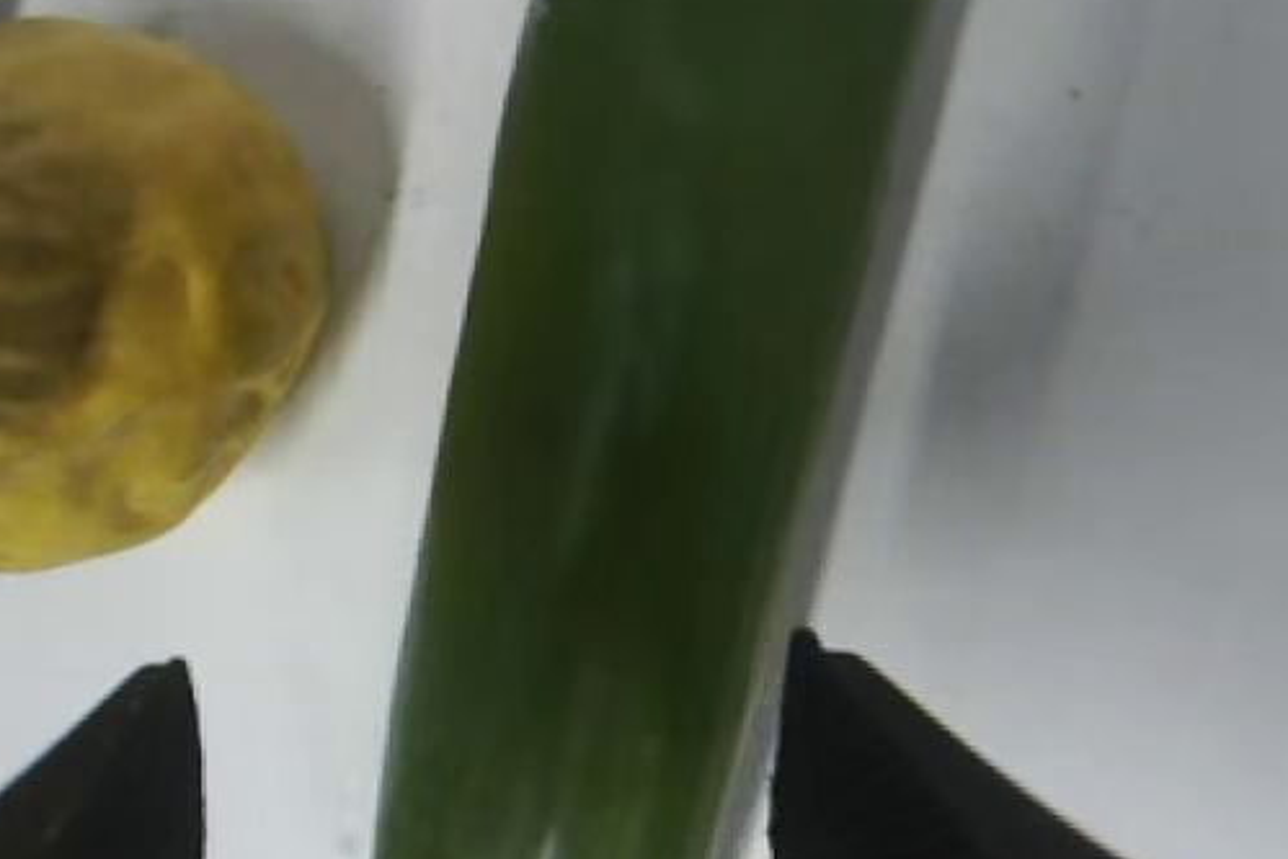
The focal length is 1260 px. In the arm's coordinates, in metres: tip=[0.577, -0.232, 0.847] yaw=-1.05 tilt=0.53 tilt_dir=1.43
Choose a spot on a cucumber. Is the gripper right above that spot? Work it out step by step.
Cucumber: pixel (664, 493)
Spot straight below the gripper: (546, 694)
Error right in the picture ≈ 0.012 m
Error up in the picture ≈ 0.022 m
Picture right, in the arm's axes = (cos(yaw), sin(yaw)) = (cos(-1.05), sin(-1.05)) = (0.498, -0.867)
Picture up, in the arm's axes = (-sin(yaw), cos(yaw)) = (0.867, 0.498)
Move = error right × picture right + error up × picture up = 0.012 × (0.498, -0.867) + 0.022 × (0.867, 0.498) = (0.025, 0.001) m
New position = tip + move = (0.577, -0.232) + (0.025, 0.001) = (0.602, -0.231) m
Distance to move = √(0.025² + 0.001²) = 0.025 m
Lined up (within 0.02 m)? 0.025 ≥ 0.02, so no
